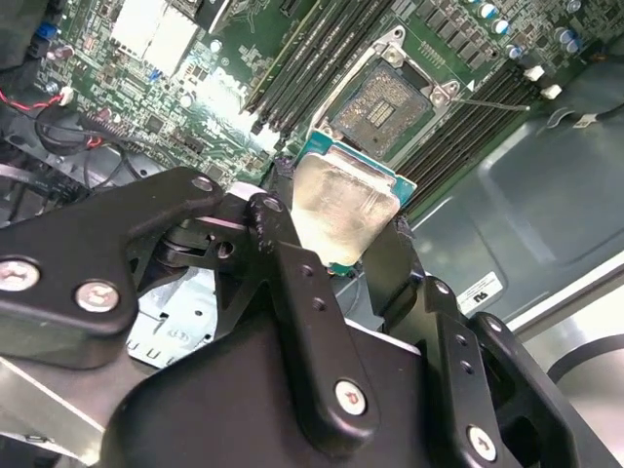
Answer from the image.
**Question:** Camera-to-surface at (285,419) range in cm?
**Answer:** 6.1 centimeters

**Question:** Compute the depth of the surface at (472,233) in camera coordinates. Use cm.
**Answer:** 27.9 centimeters

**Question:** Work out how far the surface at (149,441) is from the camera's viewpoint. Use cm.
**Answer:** 4.9 centimeters

